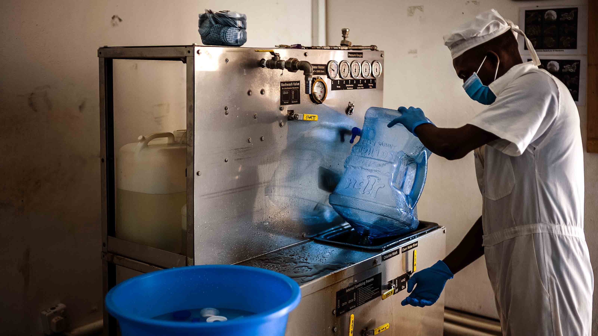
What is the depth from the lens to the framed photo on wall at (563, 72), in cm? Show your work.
Edges: (578, 56), (578, 105)
Real size across the view ≈ 22.8 cm
Size in pixels = 105 - 56 = 49 px
Focal length ≈ 500 px
Depth = focal length × real size / size in pixels = 500 × 22.8 / 49 = 232.7 cm
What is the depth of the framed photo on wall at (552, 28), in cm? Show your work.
Edges: (518, 24), (586, 24)
Real size across the view ≈ 31.8 cm
Size in pixels = 586 - 518 = 68 px
Depth = focal length × real size / size in pixels = 500 × 31.8 / 68 = 233.8 cm
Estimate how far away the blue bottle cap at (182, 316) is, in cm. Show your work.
Edges: (172, 317), (191, 314)
Real size across the view ≈ 4.0 cm
Size in pixels = √((191 - 172)² + (317 - 314)²) = 19 px
Depth = focal length × real size / size in pixels = 500 × 4.0 / 19 = 105.3 cm
